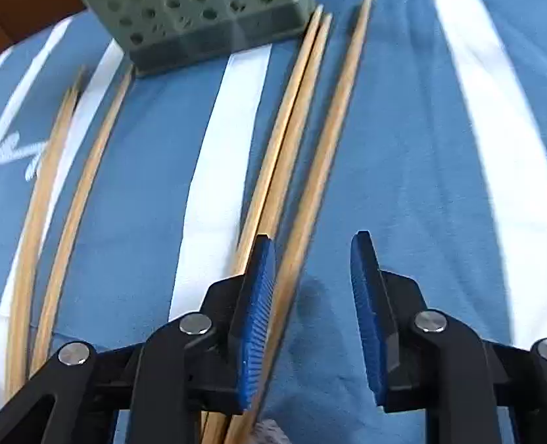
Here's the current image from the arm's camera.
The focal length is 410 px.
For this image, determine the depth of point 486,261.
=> about 13.2 cm
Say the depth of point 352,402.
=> about 12.8 cm
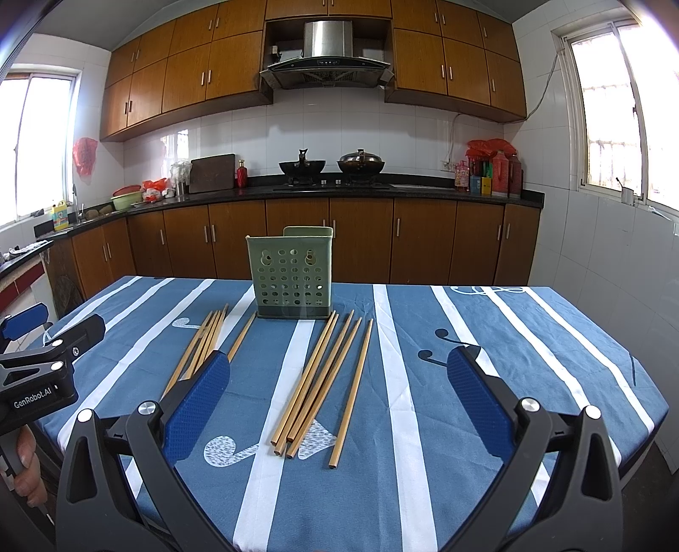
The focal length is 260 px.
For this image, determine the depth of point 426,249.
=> about 160.3 cm
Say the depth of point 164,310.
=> about 44.6 cm
